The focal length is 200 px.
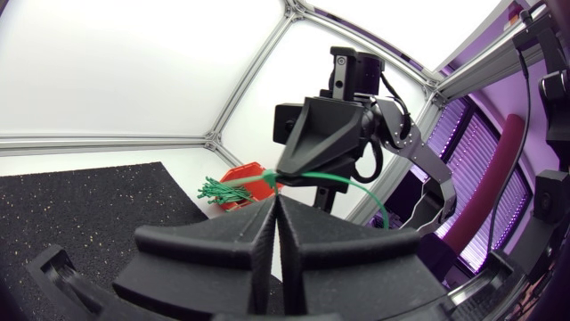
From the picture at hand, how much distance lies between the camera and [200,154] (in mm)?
813

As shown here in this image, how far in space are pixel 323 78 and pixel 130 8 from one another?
721 millimetres

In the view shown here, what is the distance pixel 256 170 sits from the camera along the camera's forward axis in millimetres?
743

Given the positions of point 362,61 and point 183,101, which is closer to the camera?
point 362,61

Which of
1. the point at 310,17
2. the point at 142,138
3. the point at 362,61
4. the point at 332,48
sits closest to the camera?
the point at 332,48

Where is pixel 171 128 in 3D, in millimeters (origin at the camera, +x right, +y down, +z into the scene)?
(-406, -64, 703)

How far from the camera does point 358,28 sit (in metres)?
0.703

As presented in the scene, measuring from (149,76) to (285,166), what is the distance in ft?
1.922

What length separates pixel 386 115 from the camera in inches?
8.72

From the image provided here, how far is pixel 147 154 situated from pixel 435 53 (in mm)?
1005

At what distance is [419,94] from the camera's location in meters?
0.635

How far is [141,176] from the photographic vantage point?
0.460 meters

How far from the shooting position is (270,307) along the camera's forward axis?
34.0 cm

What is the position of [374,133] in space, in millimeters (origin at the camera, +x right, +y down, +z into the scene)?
(127, -16, 242)

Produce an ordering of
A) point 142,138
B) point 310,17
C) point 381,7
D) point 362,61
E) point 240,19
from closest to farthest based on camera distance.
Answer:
point 362,61 < point 381,7 < point 142,138 < point 240,19 < point 310,17

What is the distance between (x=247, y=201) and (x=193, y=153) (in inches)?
11.97

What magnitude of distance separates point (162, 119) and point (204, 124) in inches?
9.30

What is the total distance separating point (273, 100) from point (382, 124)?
0.658 m

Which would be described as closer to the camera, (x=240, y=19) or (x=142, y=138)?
(x=142, y=138)

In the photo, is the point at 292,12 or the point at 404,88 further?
the point at 292,12

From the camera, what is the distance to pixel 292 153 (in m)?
0.117

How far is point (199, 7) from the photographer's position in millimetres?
468

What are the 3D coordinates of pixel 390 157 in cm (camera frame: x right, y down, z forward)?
(43.9, 4.6, 69.2)
